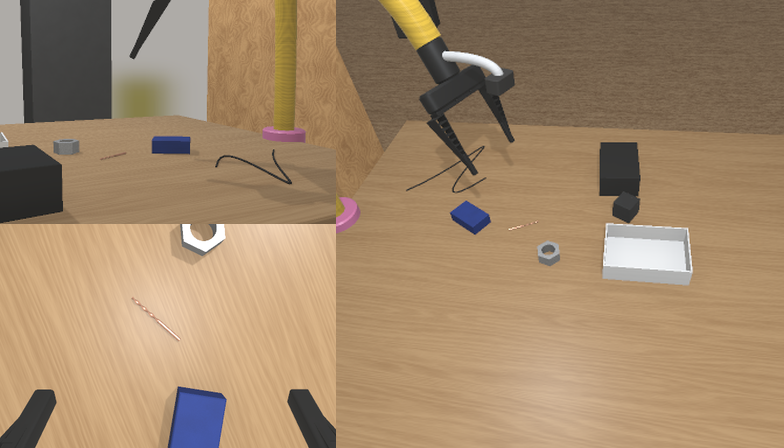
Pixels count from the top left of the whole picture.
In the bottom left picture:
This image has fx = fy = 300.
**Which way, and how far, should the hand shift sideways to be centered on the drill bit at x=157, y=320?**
1.5 centimeters left.

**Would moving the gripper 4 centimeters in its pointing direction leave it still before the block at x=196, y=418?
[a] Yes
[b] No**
[a] Yes

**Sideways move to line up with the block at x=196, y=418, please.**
2.0 centimeters right.

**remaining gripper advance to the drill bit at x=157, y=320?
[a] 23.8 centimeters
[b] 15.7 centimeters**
[b] 15.7 centimeters

